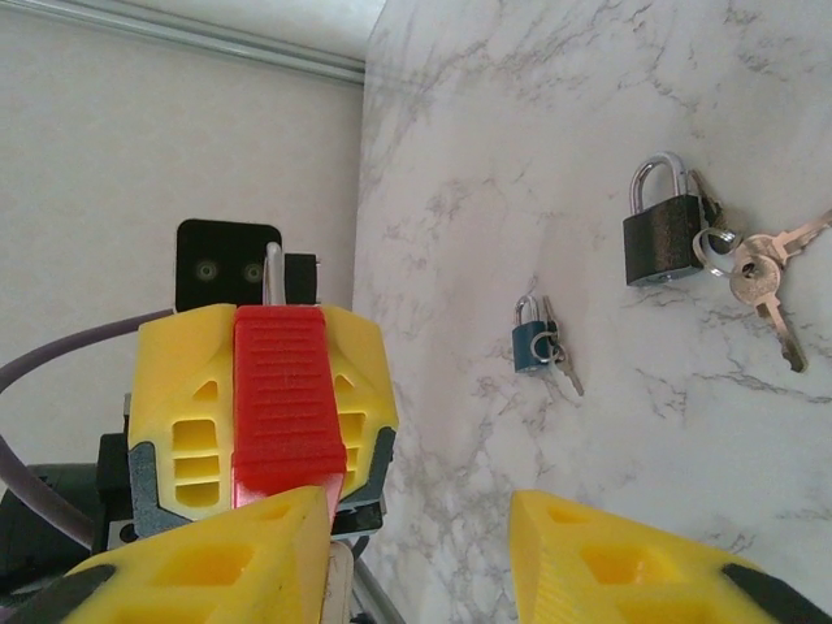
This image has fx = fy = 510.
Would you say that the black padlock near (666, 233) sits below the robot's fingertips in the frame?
No.
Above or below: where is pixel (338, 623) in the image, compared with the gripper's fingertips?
In the image, pixel (338, 623) is below the gripper's fingertips.
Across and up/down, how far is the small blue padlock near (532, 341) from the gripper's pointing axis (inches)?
You'd move 2.3 in to the right and 2.1 in down.
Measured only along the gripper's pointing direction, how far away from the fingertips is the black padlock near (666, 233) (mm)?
I'd say 115 mm.
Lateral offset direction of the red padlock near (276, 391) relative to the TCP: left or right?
Left, I think.
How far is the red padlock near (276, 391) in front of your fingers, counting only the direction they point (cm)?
I'd say 1.7 cm.
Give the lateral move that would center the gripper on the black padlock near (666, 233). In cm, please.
9.1 cm to the right, roughly.
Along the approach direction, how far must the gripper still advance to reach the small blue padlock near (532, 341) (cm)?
Around 17.2 cm to go.
